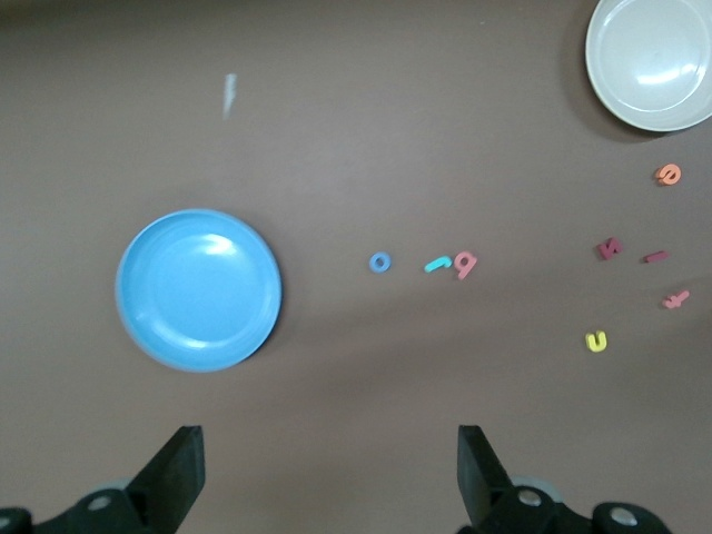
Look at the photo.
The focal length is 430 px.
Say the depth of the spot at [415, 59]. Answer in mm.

Close to 526 millimetres.

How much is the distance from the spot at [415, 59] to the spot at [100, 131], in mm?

Estimated: 396 millimetres.

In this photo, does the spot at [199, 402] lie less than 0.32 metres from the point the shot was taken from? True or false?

false

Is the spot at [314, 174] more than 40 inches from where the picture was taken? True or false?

false

